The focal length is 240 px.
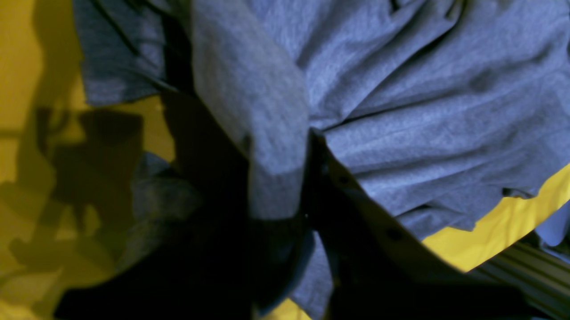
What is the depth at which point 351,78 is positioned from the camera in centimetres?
13.3

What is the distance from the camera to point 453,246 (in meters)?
0.277

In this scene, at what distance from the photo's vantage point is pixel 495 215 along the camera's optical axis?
11.61 inches

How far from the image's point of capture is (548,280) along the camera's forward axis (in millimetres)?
333

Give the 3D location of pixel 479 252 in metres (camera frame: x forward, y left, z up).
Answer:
(0.302, -0.240, -0.113)

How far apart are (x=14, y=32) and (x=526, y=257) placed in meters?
0.596

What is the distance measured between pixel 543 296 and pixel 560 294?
2.0cm

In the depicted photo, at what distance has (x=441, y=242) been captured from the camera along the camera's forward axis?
26.6 centimetres

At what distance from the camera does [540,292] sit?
0.337 meters

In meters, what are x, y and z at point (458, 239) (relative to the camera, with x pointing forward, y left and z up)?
(0.277, -0.194, -0.089)

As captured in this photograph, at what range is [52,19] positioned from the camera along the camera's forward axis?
0.112 meters

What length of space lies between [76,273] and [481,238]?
15.60 inches

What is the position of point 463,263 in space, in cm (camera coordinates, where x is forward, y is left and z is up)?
(29.3, -21.2, -12.3)

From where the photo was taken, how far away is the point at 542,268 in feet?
1.144

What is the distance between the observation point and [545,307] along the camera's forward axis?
335 millimetres
